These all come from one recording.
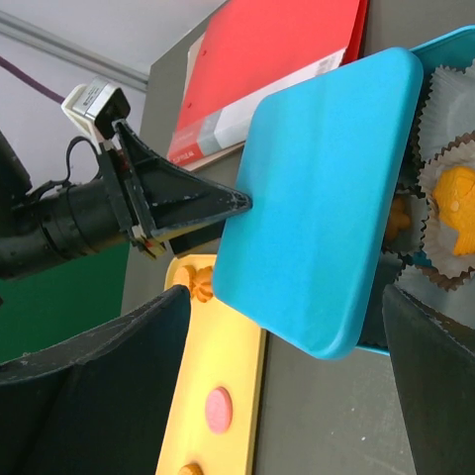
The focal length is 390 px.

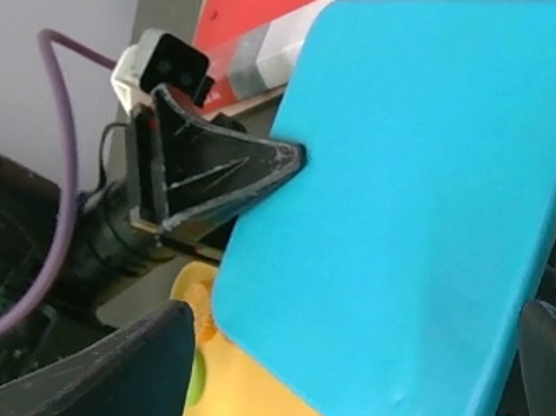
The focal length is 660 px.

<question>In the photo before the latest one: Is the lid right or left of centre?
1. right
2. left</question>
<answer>1.</answer>
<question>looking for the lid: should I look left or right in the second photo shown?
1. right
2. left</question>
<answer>1.</answer>
